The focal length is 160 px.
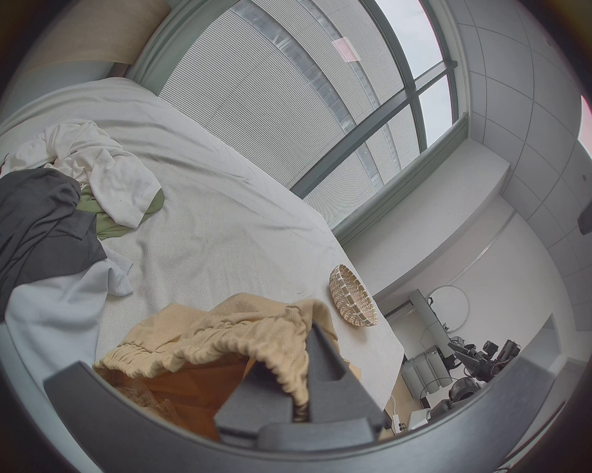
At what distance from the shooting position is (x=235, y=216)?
0.45m

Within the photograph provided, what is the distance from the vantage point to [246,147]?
1.08m

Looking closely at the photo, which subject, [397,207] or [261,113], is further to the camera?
[397,207]

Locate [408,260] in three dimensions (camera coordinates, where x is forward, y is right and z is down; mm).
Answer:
(1628, 1326, 289)

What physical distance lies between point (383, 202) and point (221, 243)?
1913 mm

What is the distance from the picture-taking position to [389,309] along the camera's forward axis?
6.805 feet

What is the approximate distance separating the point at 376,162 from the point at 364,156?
0.21 meters

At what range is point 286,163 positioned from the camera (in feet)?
4.27

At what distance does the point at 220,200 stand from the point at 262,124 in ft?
2.96

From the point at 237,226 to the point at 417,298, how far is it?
235.3cm

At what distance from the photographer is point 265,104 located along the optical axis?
0.91 metres

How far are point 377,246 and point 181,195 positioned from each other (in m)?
2.06

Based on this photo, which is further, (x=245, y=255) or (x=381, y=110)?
(x=381, y=110)

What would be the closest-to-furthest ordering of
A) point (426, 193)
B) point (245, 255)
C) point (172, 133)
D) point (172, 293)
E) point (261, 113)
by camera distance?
1. point (172, 293)
2. point (245, 255)
3. point (172, 133)
4. point (261, 113)
5. point (426, 193)

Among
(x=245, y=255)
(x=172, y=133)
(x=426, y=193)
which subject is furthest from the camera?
(x=426, y=193)

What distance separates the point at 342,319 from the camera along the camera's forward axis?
0.50 metres

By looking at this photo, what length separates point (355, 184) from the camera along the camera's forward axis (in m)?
1.60

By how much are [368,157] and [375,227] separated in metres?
0.94

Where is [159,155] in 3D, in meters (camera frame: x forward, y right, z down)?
(0.327, -0.373, -0.222)

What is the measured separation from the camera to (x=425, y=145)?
5.027ft

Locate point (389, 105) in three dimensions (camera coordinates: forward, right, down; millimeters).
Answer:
(1075, 869, -1210)

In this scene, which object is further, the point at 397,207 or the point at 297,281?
the point at 397,207

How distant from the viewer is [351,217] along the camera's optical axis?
181.5 centimetres
